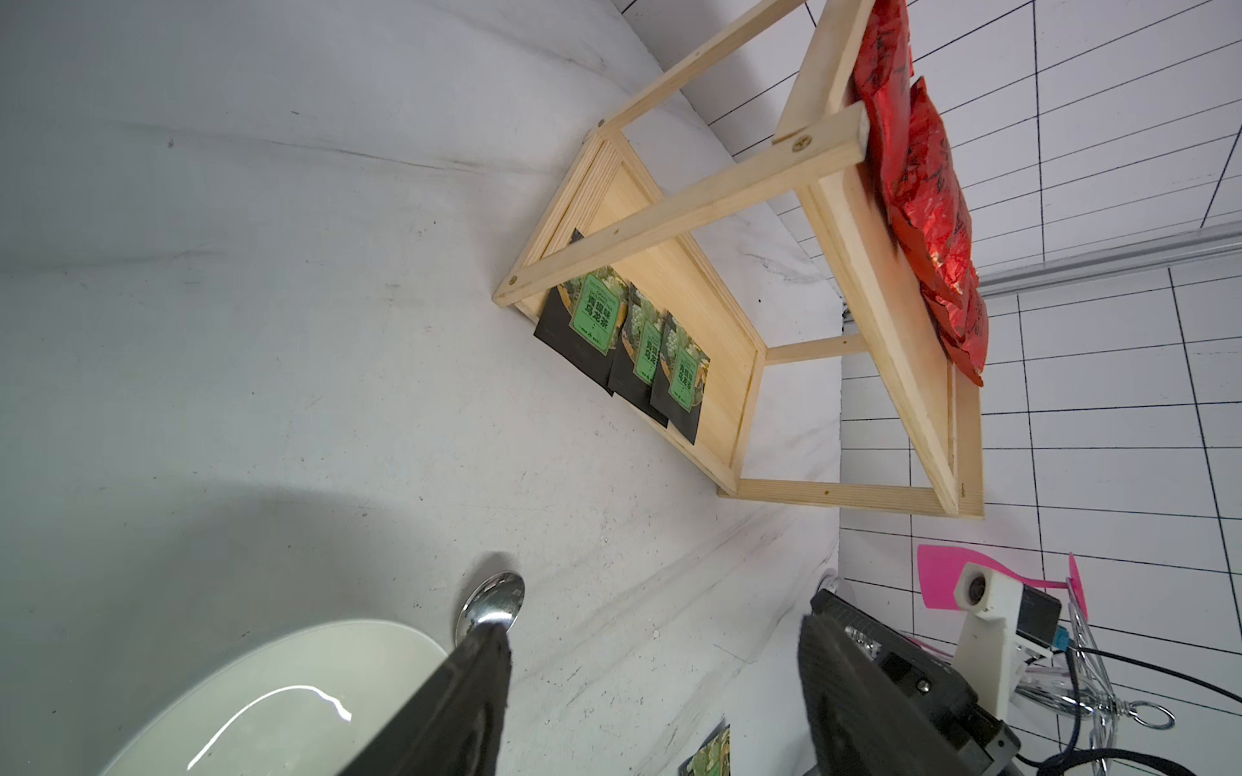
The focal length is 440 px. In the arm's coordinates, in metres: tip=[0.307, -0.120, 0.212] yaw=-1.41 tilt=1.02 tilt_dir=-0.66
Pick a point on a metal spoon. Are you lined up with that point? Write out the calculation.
Metal spoon: at (493, 604)
Spot straight below the gripper: (345, 538)
Error right in the image ≈ 0.068 m
Error up in the image ≈ -0.039 m
Image right, in the arm's axes = (cos(yaw), sin(yaw)) = (cos(-1.41), sin(-1.41)) = (0.160, -0.987)
Image up, in the arm's axes = (-sin(yaw), cos(yaw)) = (0.987, 0.160)
Move = error right * image right + error up * image up = 0.068 * (0.160, -0.987) + (-0.039) * (0.987, 0.160) = (-0.028, -0.073) m
New position = tip + move = (0.307, -0.120) + (-0.028, -0.073) = (0.279, -0.193) m
Length of the move = sqrt((-0.028)^2 + (-0.073)^2) = 0.078 m
Lined up (within 0.02 m)? 0.078 >= 0.02, so no
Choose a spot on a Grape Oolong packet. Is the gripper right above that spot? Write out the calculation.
Grape Oolong packet: at (679, 383)
Spot straight below the gripper: (345, 538)
Error right in the image ≈ 0.247 m
Error up in the image ≈ 0.101 m
Image right, in the arm's axes = (cos(yaw), sin(yaw)) = (cos(-1.41), sin(-1.41)) = (0.160, -0.987)
Image up, in the arm's axes = (-sin(yaw), cos(yaw)) = (0.987, 0.160)
Move = error right * image right + error up * image up = 0.247 * (0.160, -0.987) + 0.101 * (0.987, 0.160) = (0.139, -0.228) m
New position = tip + move = (0.307, -0.120) + (0.139, -0.228) = (0.446, -0.348) m
Length of the move = sqrt(0.139^2 + (-0.228)^2) = 0.267 m
Lined up (within 0.02 m)? 0.267 >= 0.02, so no
